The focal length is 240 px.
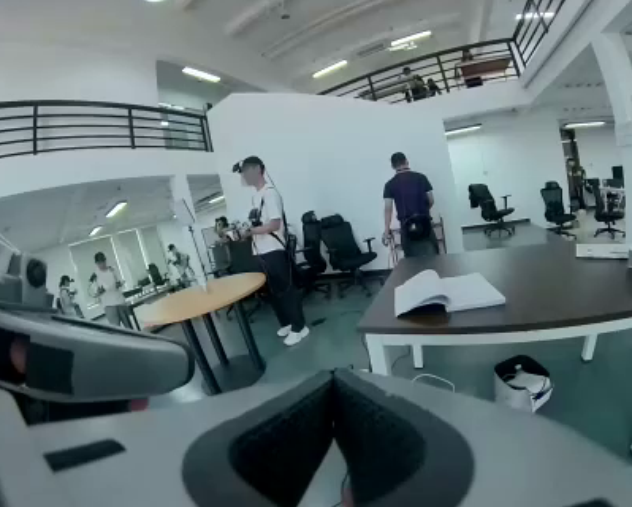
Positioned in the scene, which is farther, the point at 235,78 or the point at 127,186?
the point at 235,78

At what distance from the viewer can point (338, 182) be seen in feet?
11.673

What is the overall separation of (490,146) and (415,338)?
233.16 inches

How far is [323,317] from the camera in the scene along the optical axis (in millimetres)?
2727

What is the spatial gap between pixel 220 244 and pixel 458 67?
5.639 meters

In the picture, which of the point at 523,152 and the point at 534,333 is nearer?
the point at 534,333

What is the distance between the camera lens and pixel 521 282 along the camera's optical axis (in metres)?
0.693

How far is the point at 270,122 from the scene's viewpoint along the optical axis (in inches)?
152.30

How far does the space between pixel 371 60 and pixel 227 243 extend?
722.7cm

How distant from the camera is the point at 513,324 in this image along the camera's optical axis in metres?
0.508

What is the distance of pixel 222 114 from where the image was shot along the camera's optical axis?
4.312 meters

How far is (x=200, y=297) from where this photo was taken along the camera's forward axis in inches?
65.59

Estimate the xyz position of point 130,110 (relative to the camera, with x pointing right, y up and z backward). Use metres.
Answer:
(-3.255, 2.483, -3.267)

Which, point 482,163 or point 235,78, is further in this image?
point 235,78

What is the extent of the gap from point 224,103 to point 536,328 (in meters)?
5.509

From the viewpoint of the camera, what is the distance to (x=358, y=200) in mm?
3469

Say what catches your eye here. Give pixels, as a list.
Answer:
- book (450,293)

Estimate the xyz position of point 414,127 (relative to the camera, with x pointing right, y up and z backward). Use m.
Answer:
(1.310, 1.719, -2.878)
